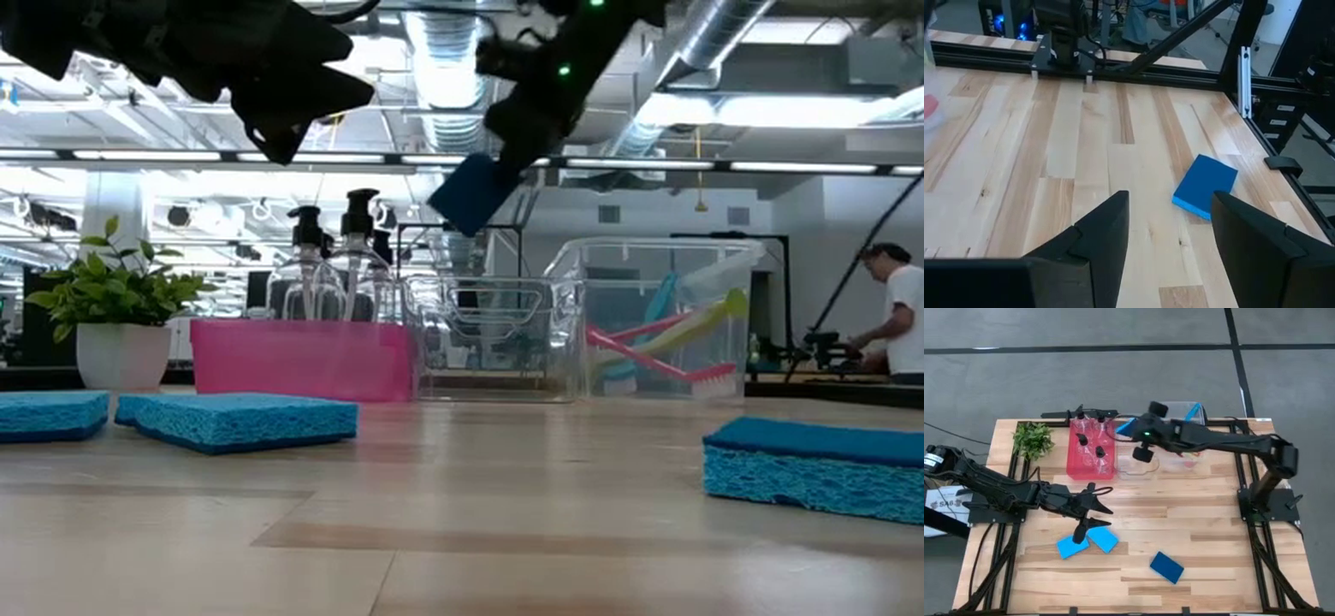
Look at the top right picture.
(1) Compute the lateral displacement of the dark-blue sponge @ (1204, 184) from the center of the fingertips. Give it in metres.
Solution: Best guess: 0.065m to the right.
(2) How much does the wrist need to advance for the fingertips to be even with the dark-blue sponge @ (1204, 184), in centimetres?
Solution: 23.7cm more.
